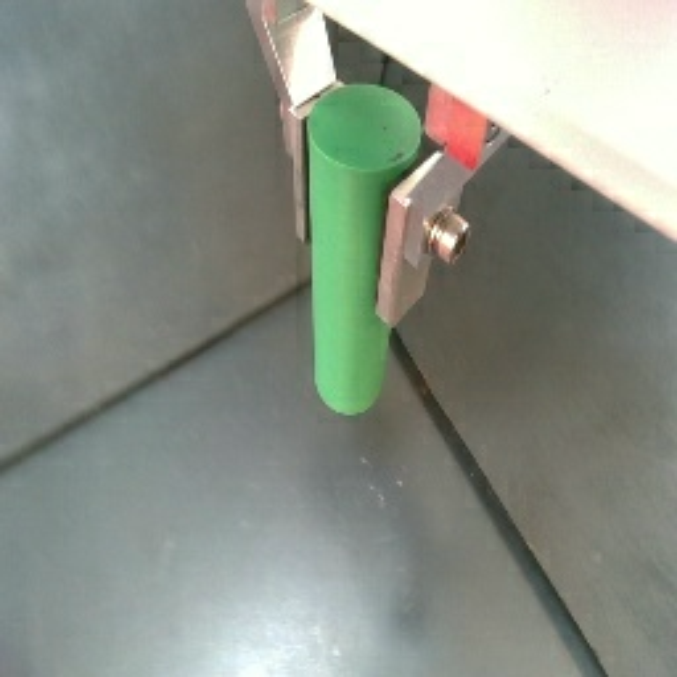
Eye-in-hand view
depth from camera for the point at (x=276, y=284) 30.6 cm
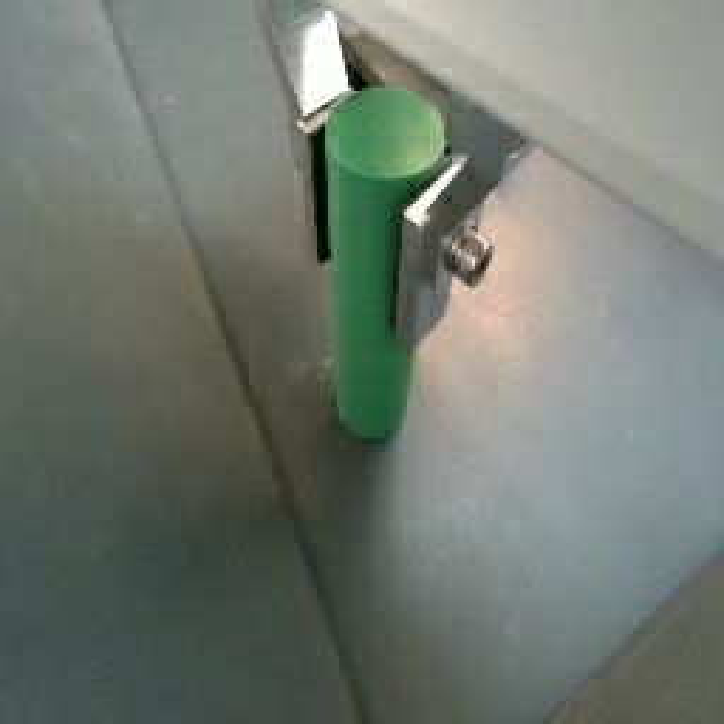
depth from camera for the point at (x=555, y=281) 23.0 cm
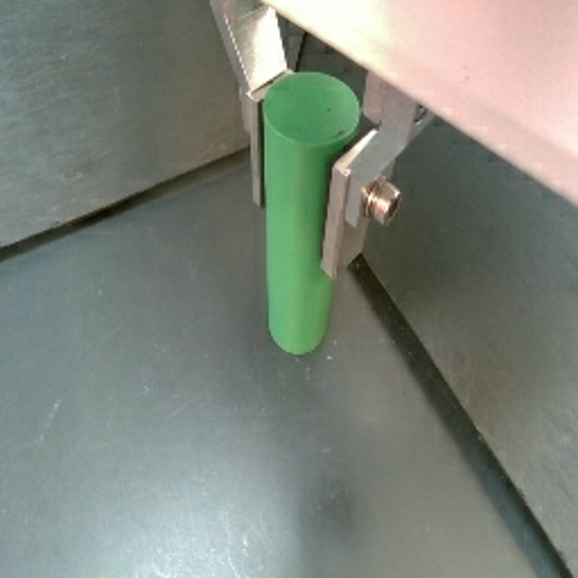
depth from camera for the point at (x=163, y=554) 14.7 cm
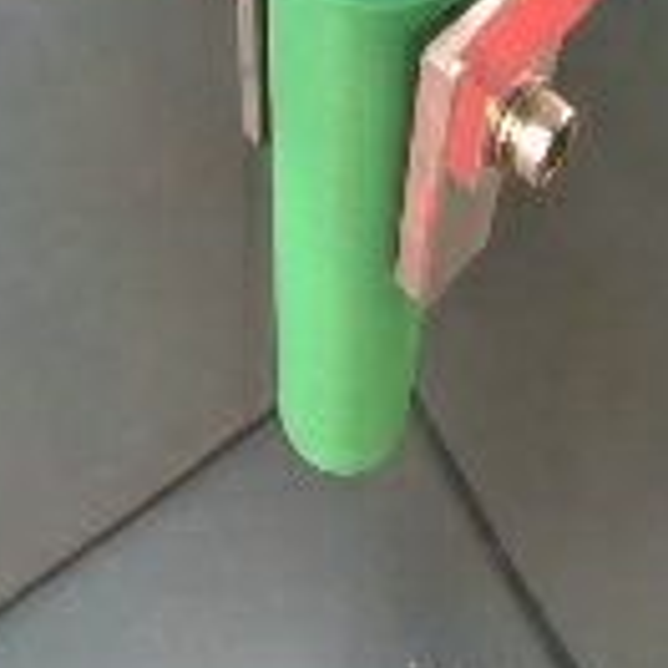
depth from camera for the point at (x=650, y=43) 31.0 cm
